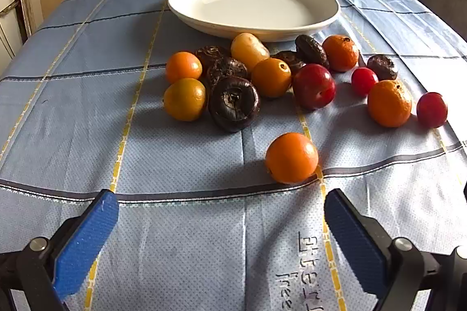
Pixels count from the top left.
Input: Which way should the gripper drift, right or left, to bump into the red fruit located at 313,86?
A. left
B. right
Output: B
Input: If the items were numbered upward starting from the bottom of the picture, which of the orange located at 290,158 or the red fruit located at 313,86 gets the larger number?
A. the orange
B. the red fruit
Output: B
